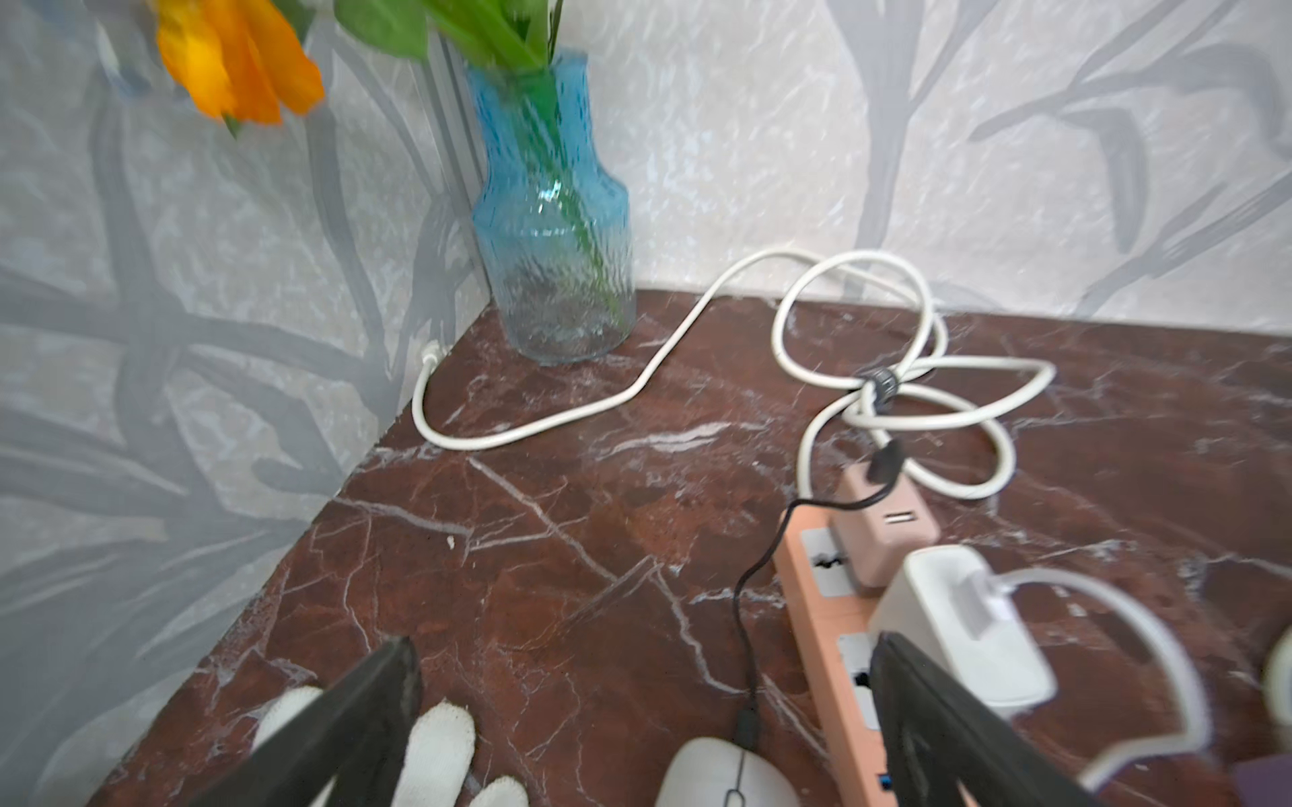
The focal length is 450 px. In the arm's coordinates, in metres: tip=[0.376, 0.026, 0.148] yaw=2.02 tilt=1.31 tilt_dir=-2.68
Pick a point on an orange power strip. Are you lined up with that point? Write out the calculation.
Orange power strip: at (815, 630)
Going straight down, the gripper lands at: (658, 789)
Offset right in the picture ≈ 0.071 m
Offset up in the picture ≈ 0.048 m
Picture right, in the arm's axes = (cos(yaw), sin(yaw)) = (cos(2.02), sin(2.02)) = (-0.434, 0.901)
Picture up, in the arm's axes = (-sin(yaw), cos(yaw)) = (-0.901, -0.434)
Move = offset right · picture right + offset up · picture up = 0.071 · (-0.434, 0.901) + 0.048 · (-0.901, -0.434) = (-0.074, 0.043) m
Target = tip + move = (0.376, 0.026) + (-0.074, 0.043) = (0.302, 0.069) m
Length of the move = √((-0.074)² + 0.043²) = 0.086 m
Lined up (within 0.02 m)? 0.086 ≥ 0.02, so no
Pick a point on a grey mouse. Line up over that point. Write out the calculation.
Grey mouse: at (728, 771)
Going straight down, the gripper lands at: (658, 789)
Offset right in the picture ≈ 0.028 m
Offset up in the picture ≈ 0.004 m
Picture right, in the arm's axes = (cos(yaw), sin(yaw)) = (cos(2.02), sin(2.02)) = (-0.434, 0.901)
Picture up, in the arm's axes = (-sin(yaw), cos(yaw)) = (-0.901, -0.434)
Move = offset right · picture right + offset up · picture up = 0.028 · (-0.434, 0.901) + 0.004 · (-0.901, -0.434) = (-0.016, 0.023) m
Target = tip + move = (0.376, 0.026) + (-0.016, 0.023) = (0.360, 0.049) m
Length of the move = √((-0.016)² + 0.023²) = 0.028 m
Lined up before moving (within 0.02 m)? 0.028 ≥ 0.02, so no
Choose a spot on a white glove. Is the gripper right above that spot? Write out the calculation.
White glove: at (435, 754)
Going straight down, the gripper lands at: (658, 789)
Offset right in the picture ≈ -0.097 m
Offset up in the picture ≈ 0.016 m
Picture right, in the arm's axes = (cos(yaw), sin(yaw)) = (cos(2.02), sin(2.02)) = (-0.434, 0.901)
Picture up, in the arm's axes = (-sin(yaw), cos(yaw)) = (-0.901, -0.434)
Move = offset right · picture right + offset up · picture up = -0.097 · (-0.434, 0.901) + 0.016 · (-0.901, -0.434) = (0.028, -0.094) m
Target = tip + move = (0.376, 0.026) + (0.028, -0.094) = (0.404, -0.068) m
Length of the move = √(0.028² + (-0.094)²) = 0.098 m
Lined up (within 0.02 m)? 0.098 ≥ 0.02, so no
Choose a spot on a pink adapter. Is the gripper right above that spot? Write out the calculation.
Pink adapter: at (883, 532)
Going straight down, the gripper lands at: (658, 789)
Offset right in the picture ≈ 0.093 m
Offset up in the picture ≈ 0.063 m
Picture right, in the arm's axes = (cos(yaw), sin(yaw)) = (cos(2.02), sin(2.02)) = (-0.434, 0.901)
Picture up, in the arm's axes = (-sin(yaw), cos(yaw)) = (-0.901, -0.434)
Move = offset right · picture right + offset up · picture up = 0.093 · (-0.434, 0.901) + 0.063 · (-0.901, -0.434) = (-0.097, 0.056) m
Target = tip + move = (0.376, 0.026) + (-0.097, 0.056) = (0.279, 0.082) m
Length of the move = √((-0.097)² + 0.056²) = 0.112 m
Lined up (within 0.02 m)? 0.112 ≥ 0.02, so no
